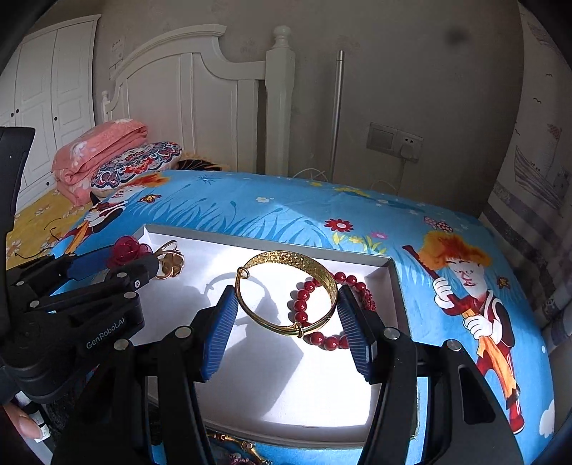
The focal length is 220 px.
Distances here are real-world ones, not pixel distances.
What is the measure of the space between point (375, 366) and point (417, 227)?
1.024 feet

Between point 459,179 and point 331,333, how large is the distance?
686 millimetres

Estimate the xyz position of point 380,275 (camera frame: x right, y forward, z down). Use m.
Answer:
(0.095, 0.210, 0.040)

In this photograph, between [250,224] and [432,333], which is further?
[250,224]

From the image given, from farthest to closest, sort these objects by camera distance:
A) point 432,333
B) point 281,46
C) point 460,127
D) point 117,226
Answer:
1. point 281,46
2. point 460,127
3. point 117,226
4. point 432,333

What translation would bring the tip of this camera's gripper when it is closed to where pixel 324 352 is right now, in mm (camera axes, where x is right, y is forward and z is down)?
(28, 27, 56)

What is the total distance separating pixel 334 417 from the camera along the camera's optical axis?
114mm

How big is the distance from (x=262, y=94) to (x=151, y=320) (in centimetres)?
73.4

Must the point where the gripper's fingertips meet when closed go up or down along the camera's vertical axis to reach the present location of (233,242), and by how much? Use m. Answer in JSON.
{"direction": "up", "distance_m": 0.030}

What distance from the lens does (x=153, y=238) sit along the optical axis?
9.35 inches

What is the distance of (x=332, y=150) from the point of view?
609 mm

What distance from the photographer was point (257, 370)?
0.144 m

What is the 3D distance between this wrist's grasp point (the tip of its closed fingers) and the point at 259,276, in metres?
0.090

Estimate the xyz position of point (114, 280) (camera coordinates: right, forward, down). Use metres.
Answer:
(-0.099, 0.096, 0.025)

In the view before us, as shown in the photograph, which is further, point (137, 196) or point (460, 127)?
point (460, 127)

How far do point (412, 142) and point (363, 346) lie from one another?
68.4cm

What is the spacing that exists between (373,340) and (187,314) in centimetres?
16.6

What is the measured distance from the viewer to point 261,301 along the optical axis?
7.64 inches

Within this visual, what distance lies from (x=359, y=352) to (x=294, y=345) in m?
0.100

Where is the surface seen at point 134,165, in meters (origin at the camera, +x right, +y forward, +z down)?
(-0.482, 0.544, -0.223)

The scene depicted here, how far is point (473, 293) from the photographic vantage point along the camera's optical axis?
0.201 metres

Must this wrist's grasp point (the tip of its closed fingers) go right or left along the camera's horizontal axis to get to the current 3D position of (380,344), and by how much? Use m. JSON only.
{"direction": "right", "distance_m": 0.033}

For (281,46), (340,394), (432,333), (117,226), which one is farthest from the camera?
(281,46)

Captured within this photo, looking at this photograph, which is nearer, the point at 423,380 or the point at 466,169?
the point at 423,380

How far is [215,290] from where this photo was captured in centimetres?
20.1

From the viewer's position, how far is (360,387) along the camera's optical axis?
0.131 m

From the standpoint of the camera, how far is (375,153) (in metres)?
0.631
